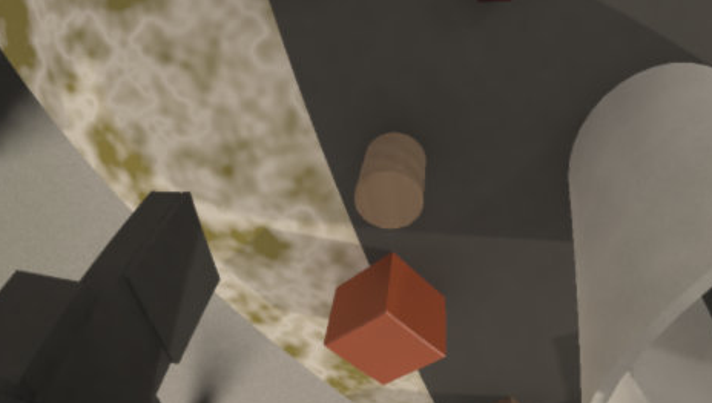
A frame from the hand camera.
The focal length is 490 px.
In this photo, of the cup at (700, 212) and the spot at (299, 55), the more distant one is the spot at (299, 55).
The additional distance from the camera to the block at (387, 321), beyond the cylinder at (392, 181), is 21 mm.
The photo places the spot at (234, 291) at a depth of 180 mm.
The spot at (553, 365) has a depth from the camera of 181 mm.
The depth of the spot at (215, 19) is 123 mm.
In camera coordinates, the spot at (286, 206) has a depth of 153 mm.
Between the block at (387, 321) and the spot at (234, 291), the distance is 70 mm.
